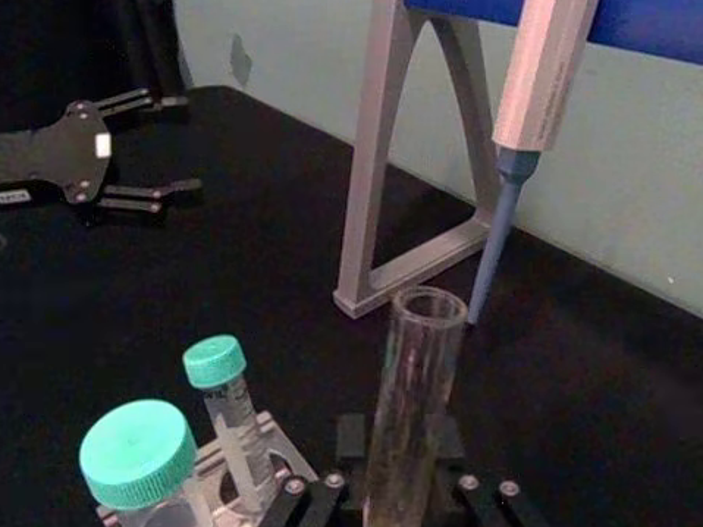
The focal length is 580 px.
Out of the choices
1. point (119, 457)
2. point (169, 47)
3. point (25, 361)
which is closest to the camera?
point (119, 457)

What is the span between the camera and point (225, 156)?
65.9 cm

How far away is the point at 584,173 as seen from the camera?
415mm

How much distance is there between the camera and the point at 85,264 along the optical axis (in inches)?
19.58

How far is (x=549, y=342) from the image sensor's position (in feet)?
1.235

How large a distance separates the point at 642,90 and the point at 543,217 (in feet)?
0.444

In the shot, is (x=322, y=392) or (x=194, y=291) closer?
(x=322, y=392)

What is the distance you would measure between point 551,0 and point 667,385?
0.240 meters

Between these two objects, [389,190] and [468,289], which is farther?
[389,190]

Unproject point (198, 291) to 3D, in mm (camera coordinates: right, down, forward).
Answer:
(-118, 22, 455)

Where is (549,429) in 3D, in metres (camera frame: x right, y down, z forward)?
(0.112, 0.093, 0.323)

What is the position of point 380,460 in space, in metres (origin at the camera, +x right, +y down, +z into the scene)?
(0.007, 0.047, 0.140)

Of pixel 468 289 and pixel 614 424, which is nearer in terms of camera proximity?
pixel 614 424

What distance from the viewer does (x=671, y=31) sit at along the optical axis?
20.8 centimetres

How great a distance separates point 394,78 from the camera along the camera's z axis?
13.36 inches

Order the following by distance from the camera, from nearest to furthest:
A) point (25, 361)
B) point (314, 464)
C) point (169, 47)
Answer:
point (314, 464) → point (25, 361) → point (169, 47)

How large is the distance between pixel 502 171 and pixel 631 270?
21.7 cm

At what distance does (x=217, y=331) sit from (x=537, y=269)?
243 mm

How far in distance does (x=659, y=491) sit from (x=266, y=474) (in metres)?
0.197

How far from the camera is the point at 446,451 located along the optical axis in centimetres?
14.4

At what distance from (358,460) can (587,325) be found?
11.38 inches

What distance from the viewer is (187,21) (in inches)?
34.92

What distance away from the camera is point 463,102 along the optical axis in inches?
15.75
